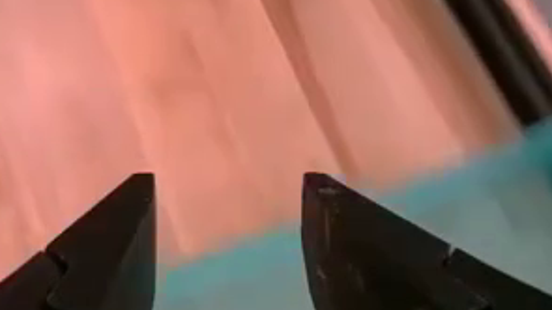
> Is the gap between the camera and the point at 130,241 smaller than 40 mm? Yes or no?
No.
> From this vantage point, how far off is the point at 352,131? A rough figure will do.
318 mm.
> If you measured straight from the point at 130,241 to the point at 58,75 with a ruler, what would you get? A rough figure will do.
251 mm.
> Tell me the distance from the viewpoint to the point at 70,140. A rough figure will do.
294 mm.
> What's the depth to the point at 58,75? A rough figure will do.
302 mm.
